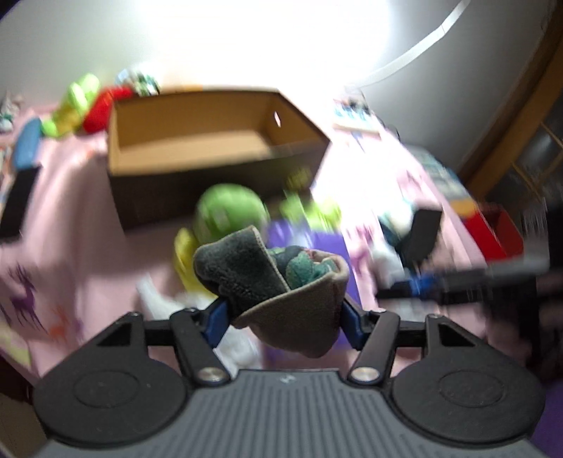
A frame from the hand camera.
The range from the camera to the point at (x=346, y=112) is 70 cm.
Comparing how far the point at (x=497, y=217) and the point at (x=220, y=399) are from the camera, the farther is the point at (x=497, y=217).
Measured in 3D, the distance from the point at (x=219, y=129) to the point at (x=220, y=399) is 54 cm.
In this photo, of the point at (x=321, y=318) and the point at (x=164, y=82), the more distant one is the point at (x=164, y=82).
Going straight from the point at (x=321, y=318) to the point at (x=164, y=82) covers 74 cm.
